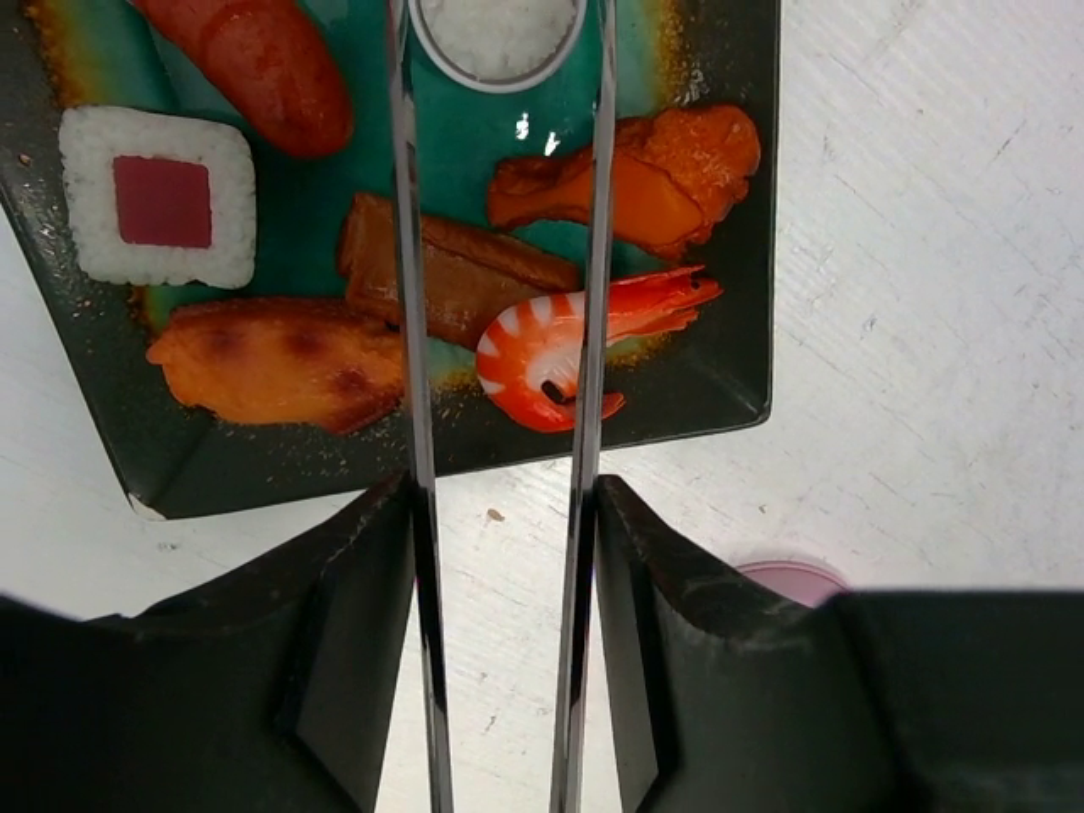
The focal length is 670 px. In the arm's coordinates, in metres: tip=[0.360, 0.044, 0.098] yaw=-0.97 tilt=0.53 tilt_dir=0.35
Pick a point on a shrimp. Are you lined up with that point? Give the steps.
Shrimp: at (529, 351)
Going straight down, the gripper lands at: (487, 401)
Error right in the picture ~ 0.012 m
Error up in the picture ~ 0.017 m
Picture right, in the arm's axes = (cos(yaw), sin(yaw)) = (cos(-0.97), sin(-0.97)) = (0.565, -0.825)
Picture up, in the arm's axes = (-sin(yaw), cos(yaw)) = (0.825, 0.565)
Move = error right * picture right + error up * picture up = 0.012 * (0.565, -0.825) + 0.017 * (0.825, 0.565) = (0.021, 0.000) m
New position = tip + move = (0.360, 0.044) + (0.021, 0.000) = (0.381, 0.044) m
Distance to move = sqrt(0.021**2 + 0.000**2) = 0.021 m
Lined up (within 0.02 m)? 0.021 >= 0.02, so no
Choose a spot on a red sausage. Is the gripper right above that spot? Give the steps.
Red sausage: at (261, 51)
Going straight down, the gripper lands at: (487, 401)
Error right in the picture ~ -0.051 m
Error up in the picture ~ 0.093 m
Picture right, in the arm's axes = (cos(yaw), sin(yaw)) = (cos(-0.97), sin(-0.97)) = (0.565, -0.825)
Picture up, in the arm's axes = (-sin(yaw), cos(yaw)) = (0.825, 0.565)
Move = error right * picture right + error up * picture up = -0.051 * (0.565, -0.825) + 0.093 * (0.825, 0.565) = (0.048, 0.095) m
New position = tip + move = (0.360, 0.044) + (0.048, 0.095) = (0.408, 0.139) m
Distance to move = sqrt(0.048**2 + 0.095**2) = 0.106 m
Lined up (within 0.02 m)? 0.106 >= 0.02, so no
